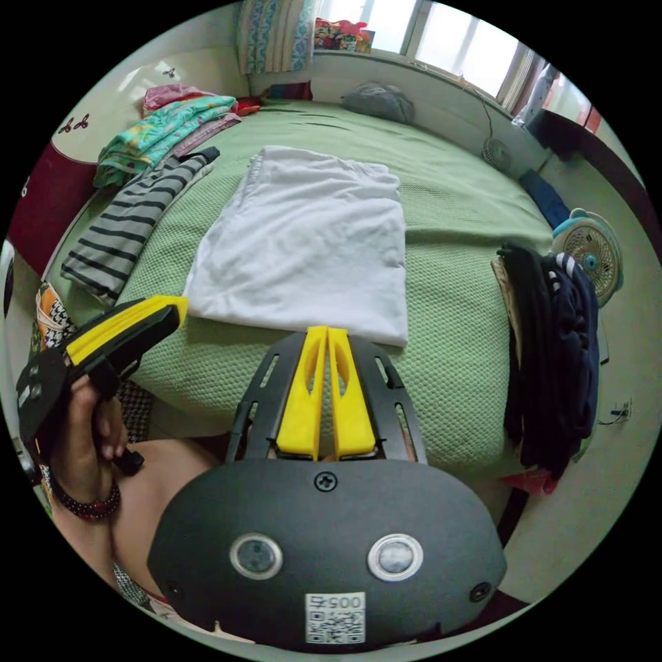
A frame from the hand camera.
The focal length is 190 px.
<question>How far into the scene is point [463, 438], counting from the camera?</question>
<answer>0.199 m.</answer>
<question>When you look at this picture and think about how far things are from the camera, which would you say is nearer, point [471, 189] or point [228, 230]?</question>
<answer>Point [228, 230].</answer>
<question>quick q: point [438, 257] farther from cam than point [300, 262]? (yes/no)</question>
<answer>Yes.</answer>
<question>please estimate depth for point [209, 214]</question>
<answer>0.257 m.</answer>
